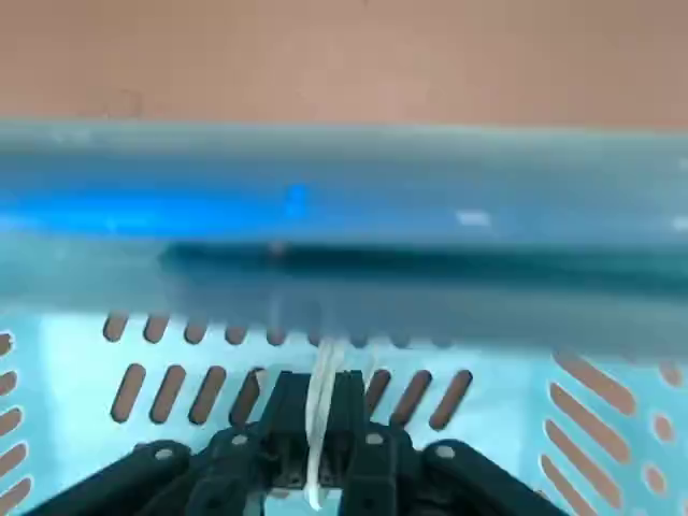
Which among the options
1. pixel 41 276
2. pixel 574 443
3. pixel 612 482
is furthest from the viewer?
pixel 41 276

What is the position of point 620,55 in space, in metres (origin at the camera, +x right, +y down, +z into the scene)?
(0.128, -0.097, 0.193)

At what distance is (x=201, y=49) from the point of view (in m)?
0.193

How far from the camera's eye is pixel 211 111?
0.198 metres

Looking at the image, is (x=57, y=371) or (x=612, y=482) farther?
(x=57, y=371)

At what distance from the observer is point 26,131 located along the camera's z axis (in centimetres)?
19.9

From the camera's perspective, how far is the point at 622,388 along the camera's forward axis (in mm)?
153

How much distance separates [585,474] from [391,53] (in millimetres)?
205

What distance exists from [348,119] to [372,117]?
0.011 m

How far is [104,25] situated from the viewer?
0.191 m

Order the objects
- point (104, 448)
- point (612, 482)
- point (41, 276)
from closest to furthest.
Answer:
point (612, 482) < point (41, 276) < point (104, 448)

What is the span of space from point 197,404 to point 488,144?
202 millimetres

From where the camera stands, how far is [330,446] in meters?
0.112

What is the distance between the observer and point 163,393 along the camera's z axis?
223 millimetres

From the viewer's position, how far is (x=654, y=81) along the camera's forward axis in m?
0.195

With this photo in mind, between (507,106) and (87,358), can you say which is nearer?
(507,106)

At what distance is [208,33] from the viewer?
0.192m

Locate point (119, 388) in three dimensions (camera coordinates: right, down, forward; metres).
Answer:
(-0.122, 0.068, 0.222)

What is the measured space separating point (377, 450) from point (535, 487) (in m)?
0.161

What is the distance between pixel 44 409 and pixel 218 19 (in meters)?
0.216

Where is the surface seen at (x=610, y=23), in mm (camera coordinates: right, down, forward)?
(121, -111, 190)

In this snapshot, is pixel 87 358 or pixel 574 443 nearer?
pixel 574 443

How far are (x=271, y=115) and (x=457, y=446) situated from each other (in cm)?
16.3
